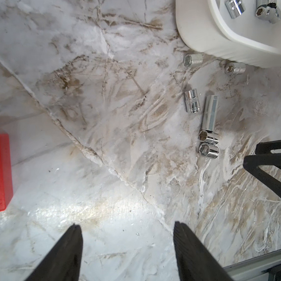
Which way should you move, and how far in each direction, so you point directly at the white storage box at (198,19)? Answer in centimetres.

right 7.4 / up 11.1

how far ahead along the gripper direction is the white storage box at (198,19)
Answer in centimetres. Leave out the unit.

15.1

